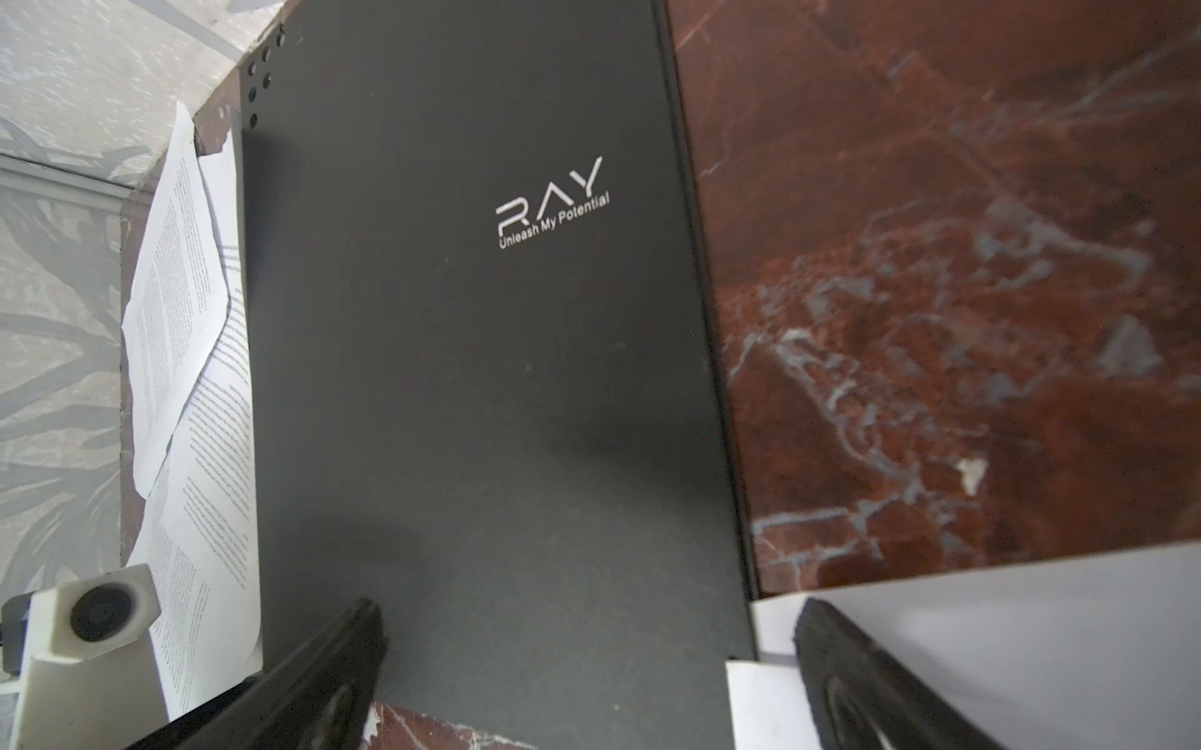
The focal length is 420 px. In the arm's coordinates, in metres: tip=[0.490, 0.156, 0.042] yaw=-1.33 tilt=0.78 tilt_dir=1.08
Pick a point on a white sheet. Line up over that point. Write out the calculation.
White sheet: pixel (1040, 636)
Where the gripper would land: (638, 575)
Error right in the image ≈ 0.079 m
Error up in the image ≈ 0.005 m (measured in the arm's xy plane; from this camera angle, the point appears below the landing spot)
Image right, in the arm's axes = (cos(yaw), sin(yaw)) = (cos(-1.33), sin(-1.33)) = (0.238, -0.971)
Image up, in the arm's axes = (-sin(yaw), cos(yaw)) = (0.971, 0.238)
Move = error right · image right + error up · image up = 0.079 · (0.238, -0.971) + 0.005 · (0.971, 0.238) = (0.024, -0.076) m
Goal = tip + move = (0.490, 0.156) + (0.024, -0.076) = (0.514, 0.080) m
Length of the move = √(0.024² + (-0.076)²) = 0.080 m
Lined up before moving (within 0.02 m)? 0.080 ≥ 0.02, so no
